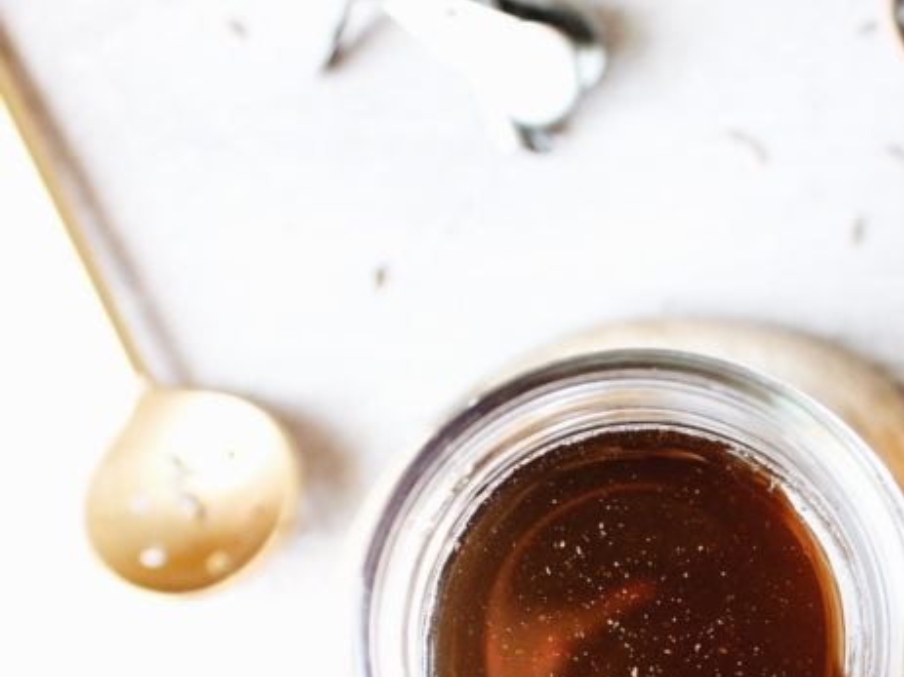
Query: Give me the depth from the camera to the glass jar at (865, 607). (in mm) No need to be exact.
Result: Approximately 394mm.
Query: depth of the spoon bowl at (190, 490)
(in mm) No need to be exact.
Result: Approximately 483mm.
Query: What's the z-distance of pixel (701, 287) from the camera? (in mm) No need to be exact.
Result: Approximately 484mm.
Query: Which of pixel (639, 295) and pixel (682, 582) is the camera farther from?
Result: Pixel (639, 295).
